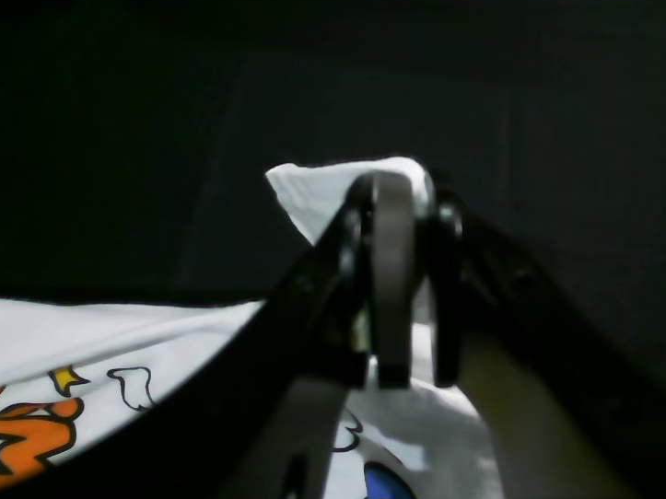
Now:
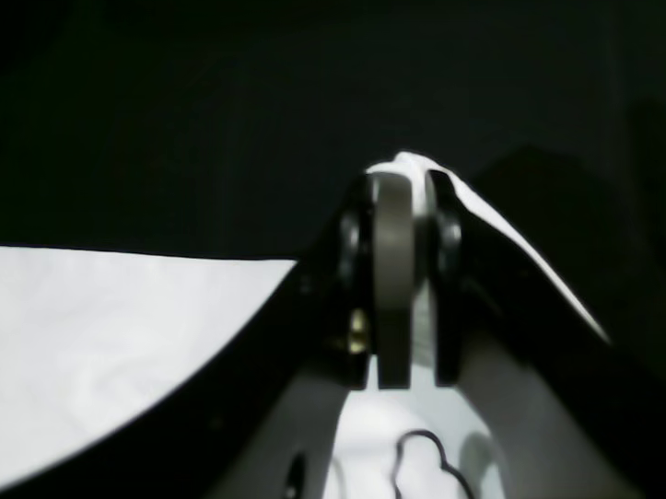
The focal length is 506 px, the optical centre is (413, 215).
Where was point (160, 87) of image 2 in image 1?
[165, 61]
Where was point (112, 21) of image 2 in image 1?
[127, 1]
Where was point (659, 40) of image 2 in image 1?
[523, 112]
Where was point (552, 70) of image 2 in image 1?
[458, 115]
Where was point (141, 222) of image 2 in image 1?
[133, 157]
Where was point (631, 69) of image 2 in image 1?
[505, 125]
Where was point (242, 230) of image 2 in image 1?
[222, 177]
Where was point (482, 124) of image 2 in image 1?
[409, 139]
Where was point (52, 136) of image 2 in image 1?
[53, 76]
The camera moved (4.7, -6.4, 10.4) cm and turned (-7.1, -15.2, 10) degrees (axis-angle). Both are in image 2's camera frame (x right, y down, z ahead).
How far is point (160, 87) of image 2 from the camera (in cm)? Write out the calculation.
In image 1: (165, 61)
Lens distortion: small
With the camera's turn undone = (165, 61) rotated by (7.1, 15.2, -10) degrees = (283, 40)
Disparity in x = 283 - 160 = 123 px
Pixels from centre = 283 - 413 = -130 px
Depth = (focal length · move right - pixels from centre · move ahead) / disparity = (506 · 4.7 - (-130) · 10.4) / 123 = (2378.2 - (-1352)) / 123 = 3730.2 / 123 = 30.3 cm
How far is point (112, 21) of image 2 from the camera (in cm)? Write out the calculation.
In image 1: (127, 1)
Lens distortion: small
With the camera's turn undone = (127, 1) rotated by (7.1, 15.2, -10) degrees = (239, -8)
Disparity in x = 239 - 112 = 127 px
Pixels from centre = 239 - 413 = -174 px
Depth = (focal length · move right - pixels from centre · move ahead) / disparity = (506 · 4.7 - (-174) · 10.4) / 127 = (2378.2 - (-1809.6)) / 127 = 4187.8 / 127 = 33.0 cm
